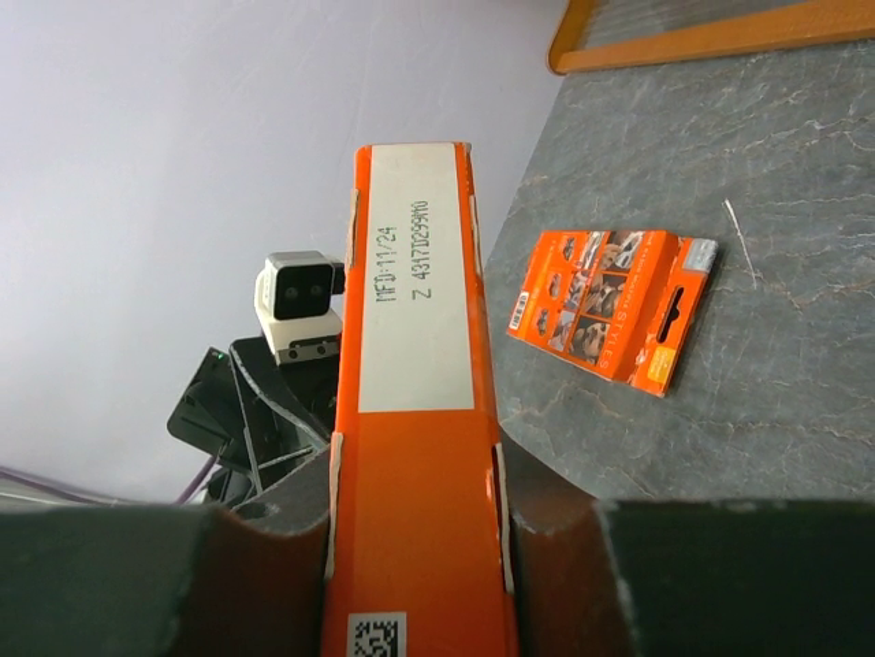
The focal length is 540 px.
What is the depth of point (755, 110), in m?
0.319
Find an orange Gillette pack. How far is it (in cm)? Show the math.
Location: (609, 297)
Edge pixels: (584, 369), (631, 231)
Apparent span = √((631 - 584)² + (369 - 231)²) = 146 px
Real span ≈ 9.8 cm
Depth = focal length · real span / apparent span = 540 · 9.8 / 146 = 36.2 cm
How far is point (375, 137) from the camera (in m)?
0.665
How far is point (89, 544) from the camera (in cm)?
3.2
